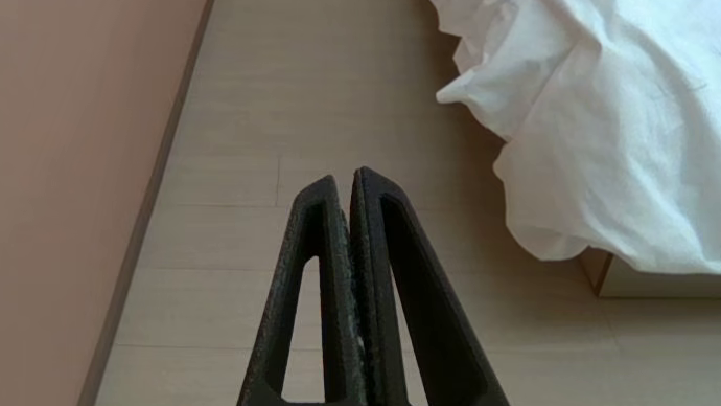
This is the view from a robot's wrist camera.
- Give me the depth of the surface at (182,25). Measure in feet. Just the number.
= 5.8
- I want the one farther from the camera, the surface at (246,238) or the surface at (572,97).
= surface at (246,238)
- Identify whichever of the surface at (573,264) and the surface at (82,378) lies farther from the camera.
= surface at (573,264)
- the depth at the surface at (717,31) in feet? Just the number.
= 3.0
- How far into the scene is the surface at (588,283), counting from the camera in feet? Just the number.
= 4.3
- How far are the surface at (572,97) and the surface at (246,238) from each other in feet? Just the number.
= 2.3
